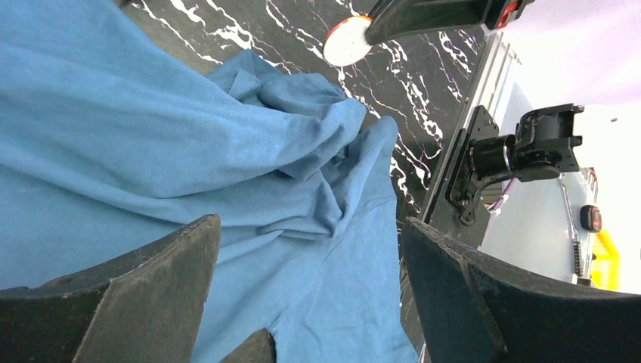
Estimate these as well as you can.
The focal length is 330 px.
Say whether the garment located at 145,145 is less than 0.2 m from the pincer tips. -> Yes
